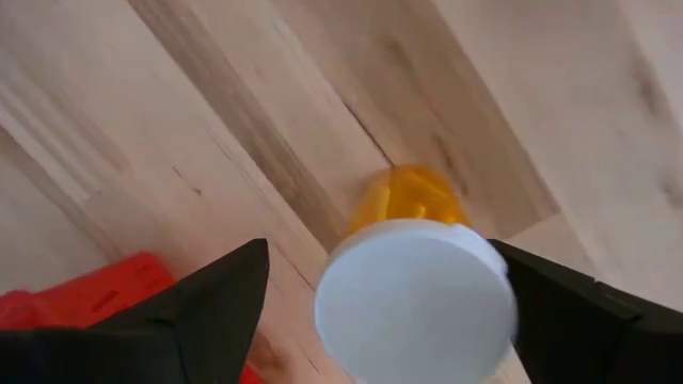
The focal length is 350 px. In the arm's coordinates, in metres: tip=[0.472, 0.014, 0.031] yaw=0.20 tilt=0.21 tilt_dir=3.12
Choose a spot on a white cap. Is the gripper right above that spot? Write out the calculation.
White cap: at (416, 310)
Going straight down, the gripper lands at: (380, 252)
Offset right in the picture ≈ 0.012 m
Offset up in the picture ≈ 0.002 m
Picture right, in the arm's axes = (cos(yaw), sin(yaw)) = (cos(0.20), sin(0.20)) = (0.980, 0.199)
Picture up, in the arm's axes = (-sin(yaw), cos(yaw)) = (-0.199, 0.980)
Move = offset right * picture right + offset up * picture up = 0.012 * (0.980, 0.199) + 0.002 * (-0.199, 0.980) = (0.011, 0.004) m
Goal = tip + move = (0.472, 0.014) + (0.011, 0.004) = (0.483, 0.018) m
Length of the move = sqrt(0.011^2 + 0.004^2) = 0.012 m
Lined up (within 0.02 m)? 0.012 < 0.02, so yes
